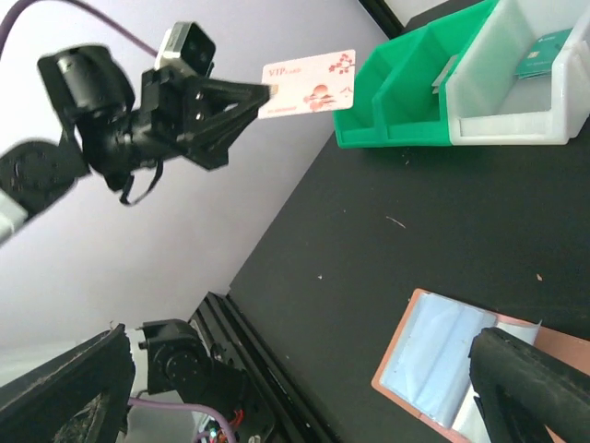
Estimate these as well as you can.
Report the depth value at the spot at 324,84.
A: 30 centimetres B: 11 centimetres C: 18 centimetres
-> A
Tell me how far into the scene the spot at 403,136 sits, measured from the camera.
A: 205 centimetres B: 23 centimetres C: 99 centimetres D: 48 centimetres
-> D
Depth of the spot at 92,18 from the viewer?
A: 59 centimetres B: 28 centimetres C: 13 centimetres
-> A
So how much further back is the spot at 362,237 than the spot at 192,35, then?
A: 5 centimetres B: 13 centimetres C: 8 centimetres D: 3 centimetres
-> B
How far does the camera sit from the spot at 116,306?
A: 22 centimetres B: 47 centimetres C: 32 centimetres D: 69 centimetres
-> D
Need depth of the spot at 271,174 from the camera.
A: 77 centimetres B: 125 centimetres C: 48 centimetres D: 202 centimetres
-> A
